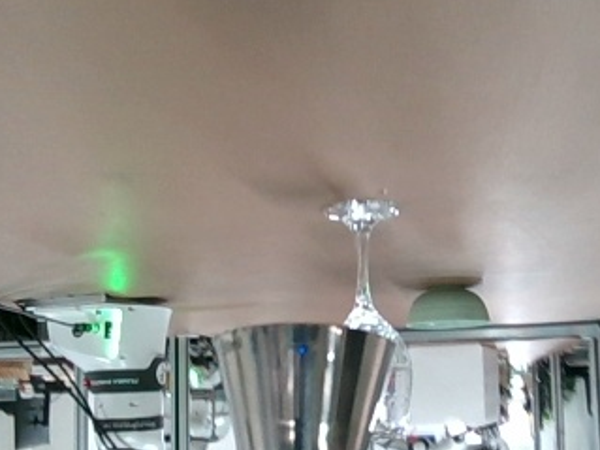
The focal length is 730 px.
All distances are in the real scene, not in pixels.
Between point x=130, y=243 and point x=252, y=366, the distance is 0.637 meters.
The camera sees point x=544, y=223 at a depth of 0.698 meters.
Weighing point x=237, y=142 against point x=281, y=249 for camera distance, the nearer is point x=237, y=142.
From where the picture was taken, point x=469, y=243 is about 0.797 meters away.
